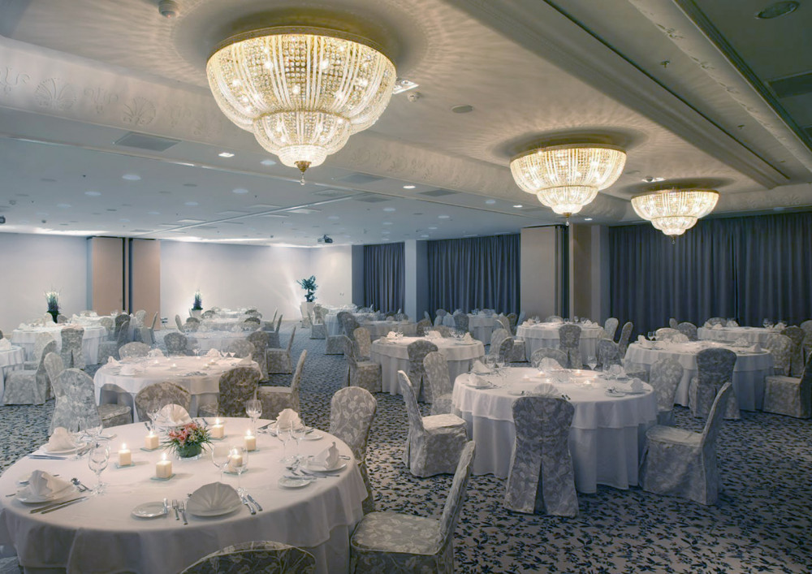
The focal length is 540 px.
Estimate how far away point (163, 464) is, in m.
2.797
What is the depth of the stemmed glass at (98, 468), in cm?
257.8
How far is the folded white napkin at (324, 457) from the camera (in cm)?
293.8
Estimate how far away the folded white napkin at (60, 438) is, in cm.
319.7
